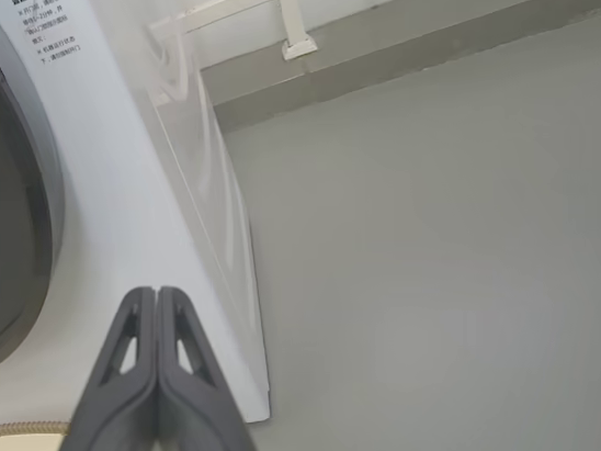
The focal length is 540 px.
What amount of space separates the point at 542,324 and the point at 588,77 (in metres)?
0.54

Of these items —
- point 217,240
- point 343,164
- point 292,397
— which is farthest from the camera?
point 343,164

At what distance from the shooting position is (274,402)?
631 millimetres

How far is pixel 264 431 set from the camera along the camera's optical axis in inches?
23.60

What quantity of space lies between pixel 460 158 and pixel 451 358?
1.265 feet

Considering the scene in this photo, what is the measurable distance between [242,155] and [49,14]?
0.77m

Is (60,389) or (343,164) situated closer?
(60,389)

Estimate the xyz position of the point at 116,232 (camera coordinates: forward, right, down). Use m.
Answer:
(0.421, -0.147, 0.006)

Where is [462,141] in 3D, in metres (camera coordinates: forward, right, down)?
(0.956, 0.246, -0.135)

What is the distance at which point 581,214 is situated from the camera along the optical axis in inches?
30.32

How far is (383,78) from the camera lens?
45.96 inches

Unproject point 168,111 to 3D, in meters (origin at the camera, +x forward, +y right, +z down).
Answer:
(0.450, -0.111, -0.098)

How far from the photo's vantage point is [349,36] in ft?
3.95

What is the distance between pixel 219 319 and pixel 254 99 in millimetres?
736

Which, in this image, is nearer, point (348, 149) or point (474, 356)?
point (474, 356)

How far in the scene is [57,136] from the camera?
36.3 centimetres

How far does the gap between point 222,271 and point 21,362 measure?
229mm

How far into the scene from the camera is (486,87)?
1.06 meters

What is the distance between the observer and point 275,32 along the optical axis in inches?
47.39

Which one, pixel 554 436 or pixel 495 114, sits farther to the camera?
pixel 495 114

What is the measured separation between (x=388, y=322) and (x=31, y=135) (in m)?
0.49

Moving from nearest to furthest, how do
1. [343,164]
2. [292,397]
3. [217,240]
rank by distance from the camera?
[217,240] → [292,397] → [343,164]

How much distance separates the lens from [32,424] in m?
0.49
